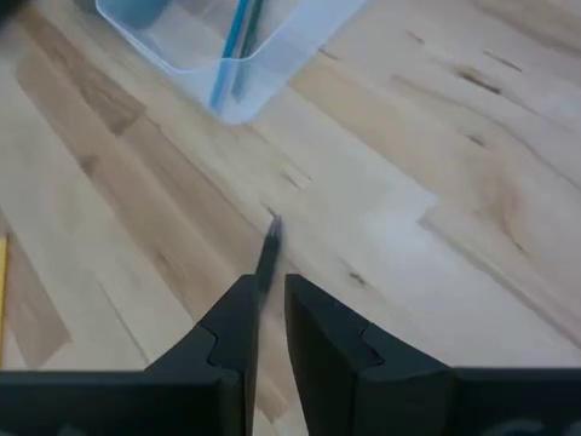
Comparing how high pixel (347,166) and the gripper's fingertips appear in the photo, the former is higher.
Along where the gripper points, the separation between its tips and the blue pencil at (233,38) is 27 centimeters.
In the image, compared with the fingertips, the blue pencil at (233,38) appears higher.
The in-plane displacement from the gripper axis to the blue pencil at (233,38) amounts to 1 centimeter left and 8 centimeters up.
